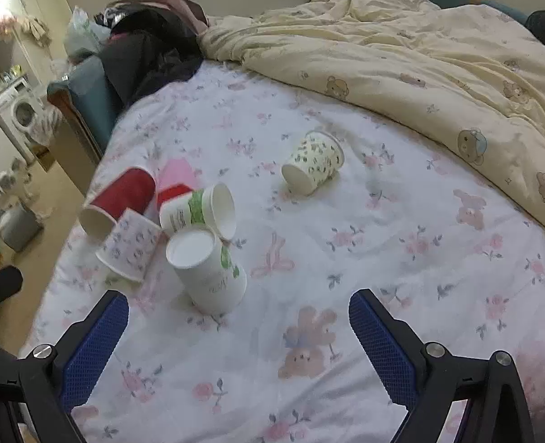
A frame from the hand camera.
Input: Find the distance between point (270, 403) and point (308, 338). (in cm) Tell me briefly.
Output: Going straight from point (270, 403) to point (308, 338) covers 7.5 cm.
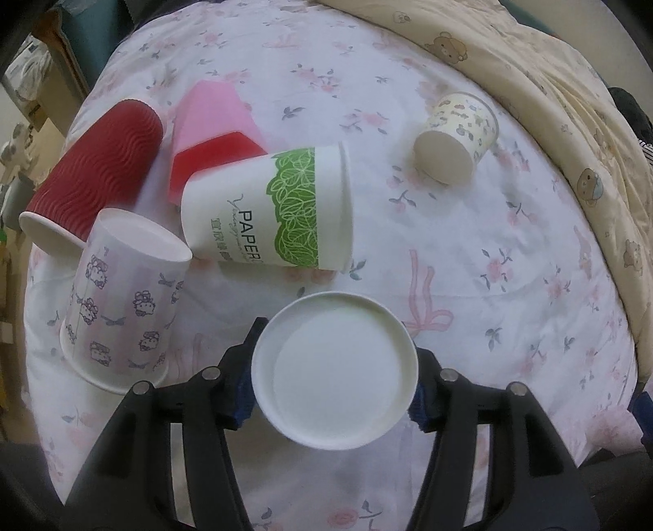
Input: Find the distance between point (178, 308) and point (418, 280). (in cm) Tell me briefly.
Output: Going straight from point (178, 308) to point (418, 280) covers 16.1 cm.
